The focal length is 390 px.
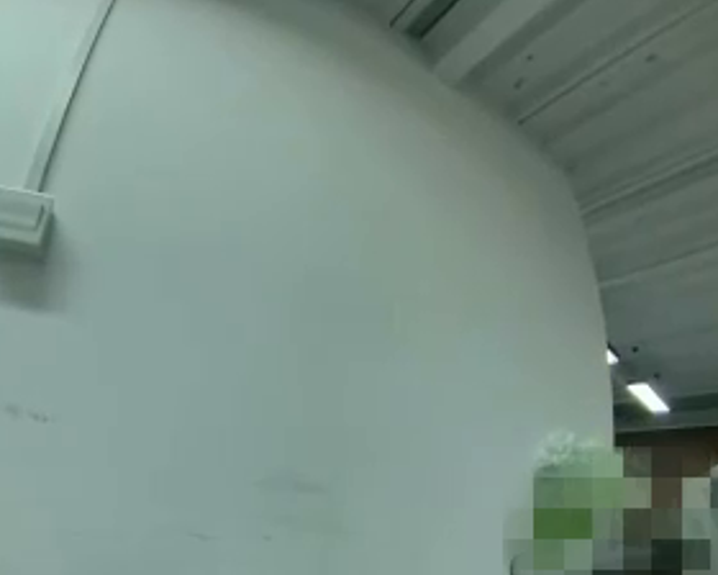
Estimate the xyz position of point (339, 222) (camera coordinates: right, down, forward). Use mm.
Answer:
(-36, -133, 853)

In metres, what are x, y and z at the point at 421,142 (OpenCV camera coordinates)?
(0.190, -0.413, 1.225)

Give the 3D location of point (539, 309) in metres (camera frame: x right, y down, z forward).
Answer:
(0.568, 0.044, 1.315)

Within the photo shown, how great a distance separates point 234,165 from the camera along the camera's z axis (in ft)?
2.45

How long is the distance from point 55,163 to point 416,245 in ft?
2.51

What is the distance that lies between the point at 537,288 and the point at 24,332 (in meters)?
1.39

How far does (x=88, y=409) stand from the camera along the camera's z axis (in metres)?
0.41

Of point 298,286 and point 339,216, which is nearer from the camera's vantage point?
point 298,286

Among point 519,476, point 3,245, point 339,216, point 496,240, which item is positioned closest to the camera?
point 3,245

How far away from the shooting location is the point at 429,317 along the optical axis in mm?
920

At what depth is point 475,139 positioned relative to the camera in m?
1.50

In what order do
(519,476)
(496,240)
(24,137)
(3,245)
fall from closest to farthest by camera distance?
(3,245) → (24,137) → (519,476) → (496,240)

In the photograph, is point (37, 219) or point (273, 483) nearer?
point (37, 219)

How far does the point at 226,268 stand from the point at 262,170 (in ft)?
0.81

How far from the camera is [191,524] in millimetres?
427

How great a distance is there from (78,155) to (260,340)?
44.3 centimetres

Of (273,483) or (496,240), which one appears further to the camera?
(496,240)

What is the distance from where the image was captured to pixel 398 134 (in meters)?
1.16

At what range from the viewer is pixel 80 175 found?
1.786 ft

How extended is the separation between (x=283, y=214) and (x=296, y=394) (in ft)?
1.13

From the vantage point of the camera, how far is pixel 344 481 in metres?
0.62

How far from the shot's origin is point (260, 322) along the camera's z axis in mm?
634

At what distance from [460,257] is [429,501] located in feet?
2.00
